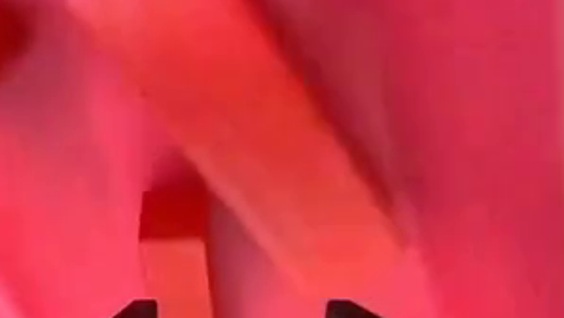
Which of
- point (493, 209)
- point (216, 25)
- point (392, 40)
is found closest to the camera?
point (216, 25)

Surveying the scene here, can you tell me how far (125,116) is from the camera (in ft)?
0.452

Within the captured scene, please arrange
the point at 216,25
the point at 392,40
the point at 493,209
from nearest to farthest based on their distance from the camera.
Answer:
the point at 216,25 < the point at 392,40 < the point at 493,209

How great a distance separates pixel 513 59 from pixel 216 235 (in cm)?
7.8

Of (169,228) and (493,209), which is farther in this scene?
(493,209)

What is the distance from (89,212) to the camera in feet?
0.480

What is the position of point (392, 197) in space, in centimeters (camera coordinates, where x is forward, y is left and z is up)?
(15.6, -2.7, -1.0)

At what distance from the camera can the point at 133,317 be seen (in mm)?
91

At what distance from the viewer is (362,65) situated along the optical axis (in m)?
0.141

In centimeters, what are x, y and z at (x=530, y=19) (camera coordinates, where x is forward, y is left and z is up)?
(14.3, -5.2, 2.9)

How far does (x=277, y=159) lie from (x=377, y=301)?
5.9 centimetres

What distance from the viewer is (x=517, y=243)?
16.8 cm

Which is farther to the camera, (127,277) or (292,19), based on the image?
(127,277)

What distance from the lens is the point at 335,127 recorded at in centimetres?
13.8

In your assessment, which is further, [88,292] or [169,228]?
[88,292]

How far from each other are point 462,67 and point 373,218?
1.51 inches

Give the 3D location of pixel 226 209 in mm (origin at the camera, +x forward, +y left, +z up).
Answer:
(150, 14, -12)

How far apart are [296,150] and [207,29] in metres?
0.033

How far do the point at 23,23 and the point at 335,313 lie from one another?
0.285 feet

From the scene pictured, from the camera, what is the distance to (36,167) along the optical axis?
0.457 ft

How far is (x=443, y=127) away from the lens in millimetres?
150

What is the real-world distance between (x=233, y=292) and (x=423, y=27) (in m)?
0.080

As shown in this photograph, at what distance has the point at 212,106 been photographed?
12.5 centimetres
